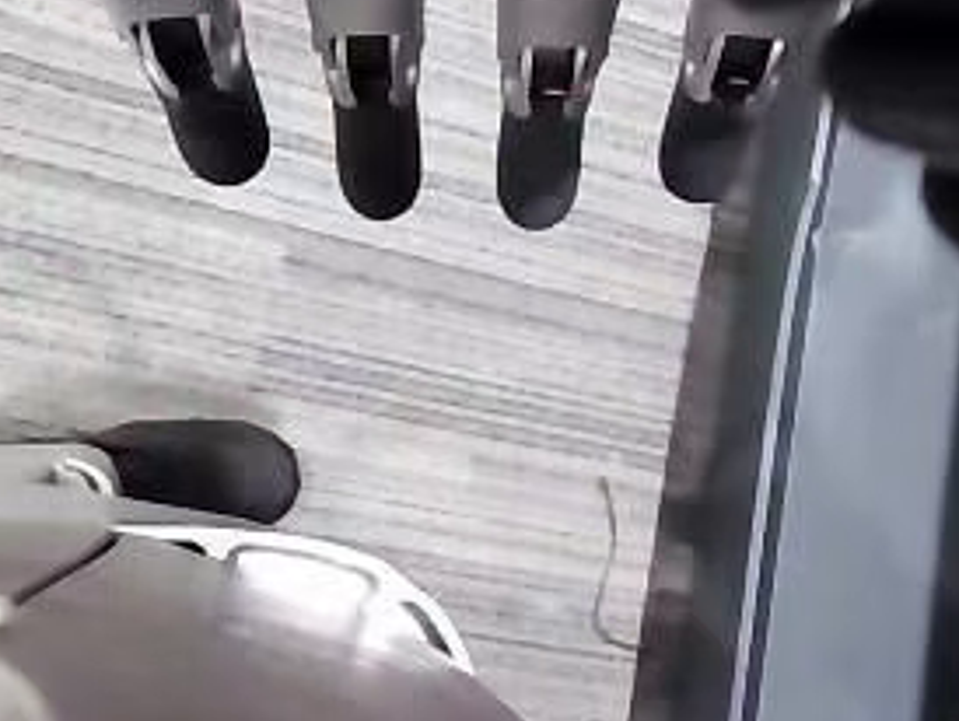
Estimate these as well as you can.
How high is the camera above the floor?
Roughly 23.9 inches.
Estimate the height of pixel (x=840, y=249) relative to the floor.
Roughly 5.4 inches.
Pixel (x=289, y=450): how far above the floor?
Roughly 0.0 inches.
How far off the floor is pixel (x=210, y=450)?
Roughly 0.7 inches.
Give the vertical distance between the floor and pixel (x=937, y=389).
Roughly 5.6 inches.
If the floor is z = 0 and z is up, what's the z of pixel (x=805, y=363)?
Roughly 5.5 inches.
